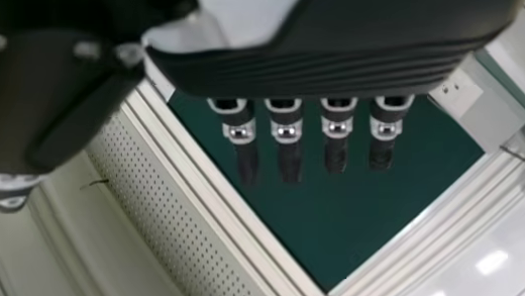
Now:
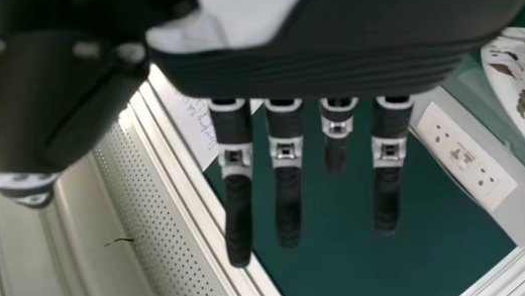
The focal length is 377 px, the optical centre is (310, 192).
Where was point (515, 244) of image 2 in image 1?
[483, 151]
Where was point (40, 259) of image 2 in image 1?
[20, 218]
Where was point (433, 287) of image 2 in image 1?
[405, 197]
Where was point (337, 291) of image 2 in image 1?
[312, 208]
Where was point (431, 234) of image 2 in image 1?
[400, 146]
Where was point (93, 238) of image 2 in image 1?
[68, 188]
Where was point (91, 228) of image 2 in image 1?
[65, 178]
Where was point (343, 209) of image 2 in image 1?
[311, 127]
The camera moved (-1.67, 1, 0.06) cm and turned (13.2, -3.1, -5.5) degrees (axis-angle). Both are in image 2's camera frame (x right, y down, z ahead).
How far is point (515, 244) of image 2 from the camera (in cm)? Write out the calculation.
Match in image 1: (483, 151)
Lens distortion: too large to triangulate
Depth ~ 52.4 cm
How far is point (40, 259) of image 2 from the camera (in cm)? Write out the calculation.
Match in image 1: (20, 218)
Lens distortion: too large to triangulate
Depth ~ 53.9 cm
